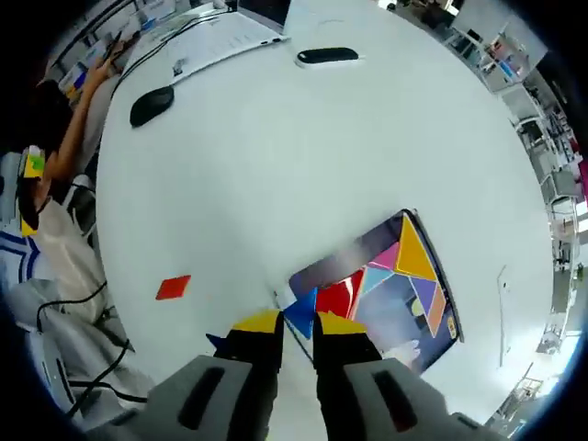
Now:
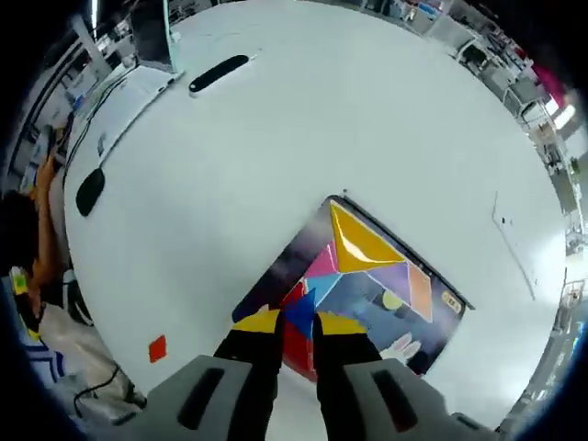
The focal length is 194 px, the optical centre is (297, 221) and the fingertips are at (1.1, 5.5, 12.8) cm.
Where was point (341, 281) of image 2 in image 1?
[391, 278]
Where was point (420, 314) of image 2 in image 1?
[430, 328]
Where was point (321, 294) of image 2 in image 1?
[372, 284]
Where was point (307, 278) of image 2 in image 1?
[369, 266]
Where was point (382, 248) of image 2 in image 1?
[426, 264]
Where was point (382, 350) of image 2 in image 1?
[390, 349]
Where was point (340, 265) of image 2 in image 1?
[396, 264]
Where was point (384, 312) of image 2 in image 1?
[409, 315]
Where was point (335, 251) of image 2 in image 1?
[396, 252]
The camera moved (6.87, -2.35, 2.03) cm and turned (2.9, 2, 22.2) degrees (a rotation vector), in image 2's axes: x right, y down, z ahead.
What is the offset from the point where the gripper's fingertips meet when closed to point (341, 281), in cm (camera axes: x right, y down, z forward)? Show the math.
Same point in image 1: (391, 278)
Lens distortion: too large to triangulate
Depth by eye: about 15.5 cm
Right of the camera: about 3.7 cm
Down from the camera: about 5.0 cm
Offset = (right, down, depth) - fingertips = (3.7, 5.0, 15.5) - (1.1, 5.5, 12.8) = (2.6, -0.5, 2.7) cm
Between the fingers? no
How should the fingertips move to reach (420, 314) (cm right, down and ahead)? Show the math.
Same point in image 1: (430, 328)
Lens distortion: too large to triangulate
Depth by eye: about 14.1 cm
Right of the camera: about 11.6 cm
Down from the camera: about 8.8 cm
Offset = (right, down, depth) - fingertips = (11.6, 8.8, 14.1) - (1.1, 5.5, 12.8) = (10.5, 3.3, 1.3) cm
Between the fingers? no
